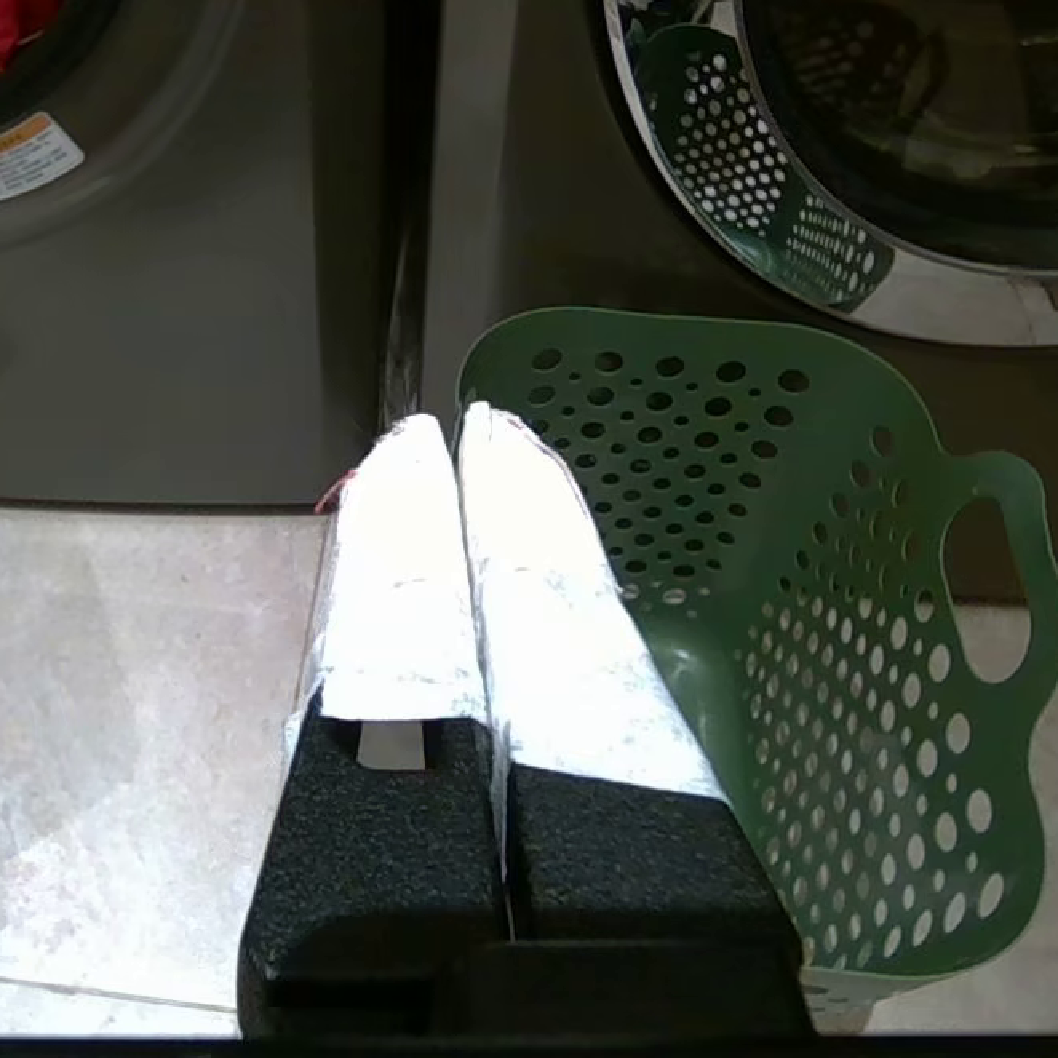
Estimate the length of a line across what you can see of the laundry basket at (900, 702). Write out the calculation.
Actual span: about 36.3 cm
Opposite edges: (681, 318), (1027, 923)
Span in pixels = sqrt((1027 - 681)^2 + (923 - 318)^2) = 697 px
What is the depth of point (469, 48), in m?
0.57
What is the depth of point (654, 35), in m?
0.52
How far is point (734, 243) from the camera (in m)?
0.60
